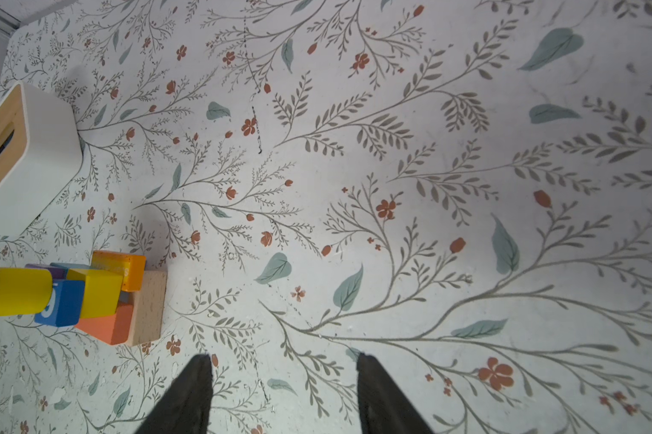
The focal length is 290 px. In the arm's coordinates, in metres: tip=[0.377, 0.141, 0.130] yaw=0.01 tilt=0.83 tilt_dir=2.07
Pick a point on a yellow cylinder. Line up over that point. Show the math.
Yellow cylinder: pixel (15, 289)
Where the gripper would land: (358, 325)
Gap right in the image ≈ -0.200 m
Gap up in the image ≈ 0.024 m
Image right, in the arm's axes = (cos(yaw), sin(yaw)) = (cos(0.01), sin(0.01)) = (1.000, 0.010)
Image up, in the arm's axes = (-sin(yaw), cos(yaw)) = (-0.010, 1.000)
Move = gap right × image right + gap up × image up = -0.200 × (1.000, 0.010) + 0.024 × (-0.010, 1.000) = (-0.200, 0.022) m
Goal = tip + move = (0.377, 0.141) + (-0.200, 0.022) = (0.177, 0.163) m
Length of the move = √((-0.200)² + 0.022²) = 0.201 m
Lined up to begin with (within 0.02 m)? 0.201 ≥ 0.02, so no
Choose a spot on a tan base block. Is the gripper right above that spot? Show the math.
Tan base block: pixel (146, 299)
Where the gripper would land: (358, 325)
Gap right in the image ≈ -0.184 m
Gap up in the image ≈ 0.014 m
Image right, in the arm's axes = (cos(yaw), sin(yaw)) = (cos(0.01), sin(0.01)) = (1.000, 0.010)
Image up, in the arm's axes = (-sin(yaw), cos(yaw)) = (-0.010, 1.000)
Move = gap right × image right + gap up × image up = -0.184 × (1.000, 0.010) + 0.014 × (-0.010, 1.000) = (-0.184, 0.012) m
Goal = tip + move = (0.377, 0.141) + (-0.184, 0.012) = (0.193, 0.153) m
Length of the move = √((-0.184)² + 0.012²) = 0.184 m
Lined up (within 0.02 m)? 0.184 ≥ 0.02, so no
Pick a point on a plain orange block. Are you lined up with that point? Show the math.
Plain orange block: pixel (126, 264)
Where the gripper would land: (358, 325)
Gap right in the image ≈ -0.183 m
Gap up in the image ≈ 0.042 m
Image right, in the arm's axes = (cos(yaw), sin(yaw)) = (cos(0.01), sin(0.01)) = (1.000, 0.010)
Image up, in the arm's axes = (-sin(yaw), cos(yaw)) = (-0.010, 1.000)
Move = gap right × image right + gap up × image up = -0.183 × (1.000, 0.010) + 0.042 × (-0.010, 1.000) = (-0.183, 0.040) m
Goal = tip + move = (0.377, 0.141) + (-0.183, 0.040) = (0.194, 0.181) m
Length of the move = √((-0.183)² + 0.040²) = 0.187 m
Lined up (within 0.02 m)? 0.187 ≥ 0.02, so no
